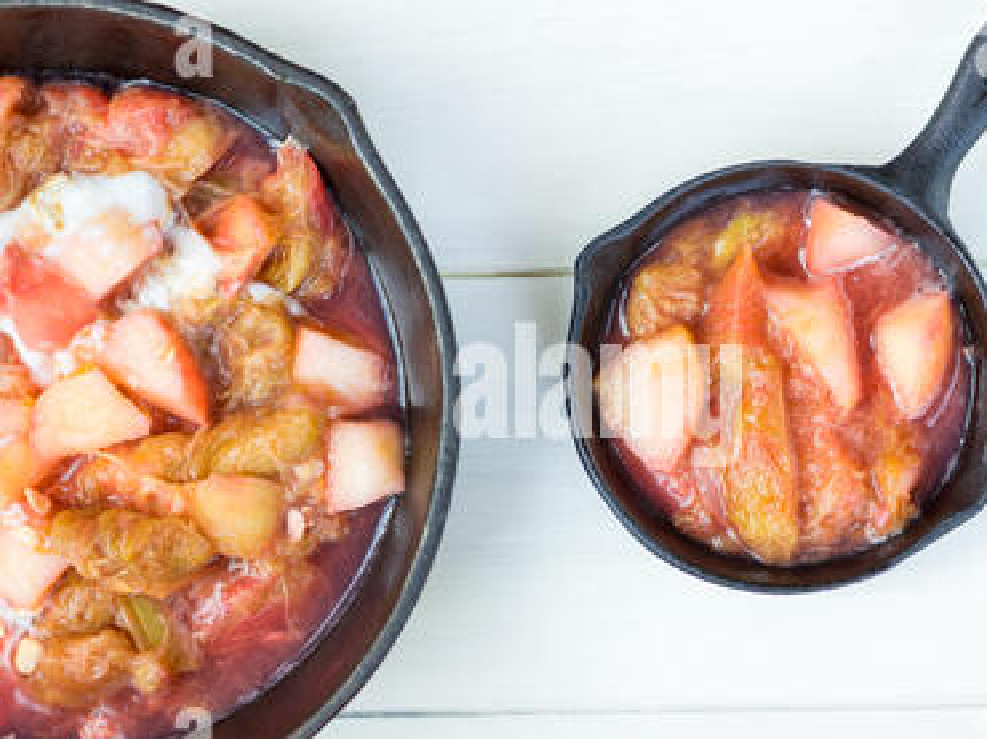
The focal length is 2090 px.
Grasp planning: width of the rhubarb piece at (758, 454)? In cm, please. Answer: About 1.9 cm
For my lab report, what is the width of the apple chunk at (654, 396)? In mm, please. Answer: About 32 mm
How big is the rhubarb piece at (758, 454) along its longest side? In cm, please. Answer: About 6.3 cm
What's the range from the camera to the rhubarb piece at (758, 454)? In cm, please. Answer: About 61.7 cm
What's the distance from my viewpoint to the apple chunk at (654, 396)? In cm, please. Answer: About 62.3 cm
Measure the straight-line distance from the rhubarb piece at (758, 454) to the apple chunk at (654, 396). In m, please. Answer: About 0.036 m
